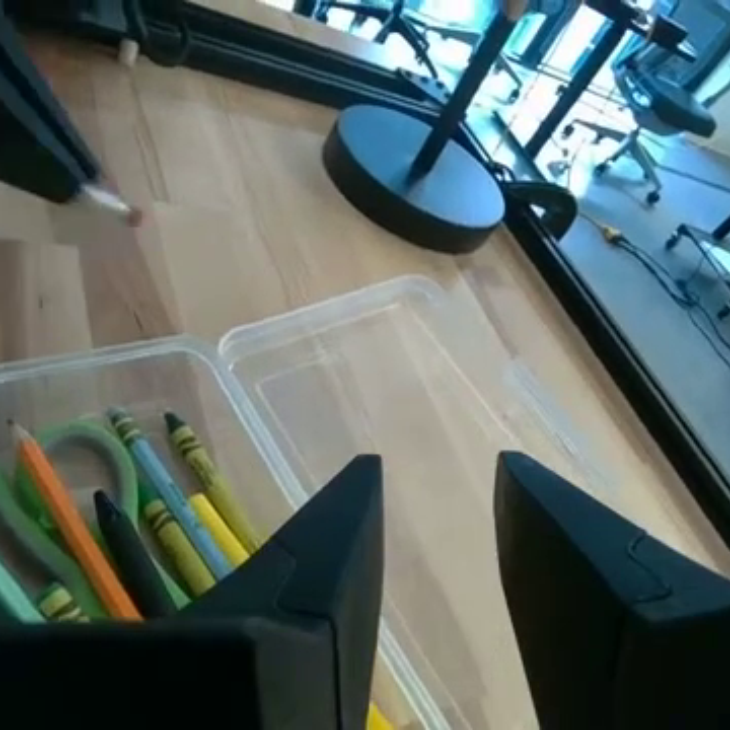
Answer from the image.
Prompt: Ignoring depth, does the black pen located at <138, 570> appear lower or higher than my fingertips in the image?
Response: In the image, the black pen located at <138, 570> appears lower than the fingertips.

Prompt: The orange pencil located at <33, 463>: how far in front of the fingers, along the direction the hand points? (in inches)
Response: Still 4.0 in.

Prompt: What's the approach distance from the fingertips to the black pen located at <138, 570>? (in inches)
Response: Estimated 3.1 in.

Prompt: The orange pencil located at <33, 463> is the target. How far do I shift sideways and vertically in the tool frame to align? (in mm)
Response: Move the gripper 126 mm left and 53 mm down.

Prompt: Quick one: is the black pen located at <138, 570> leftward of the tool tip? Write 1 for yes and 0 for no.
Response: 1

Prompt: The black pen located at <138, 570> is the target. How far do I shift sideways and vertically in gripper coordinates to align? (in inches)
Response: The alignment correction needed for the black pen located at <138, 570> in gripper coordinates is 3.4 in left and 3.2 in down.

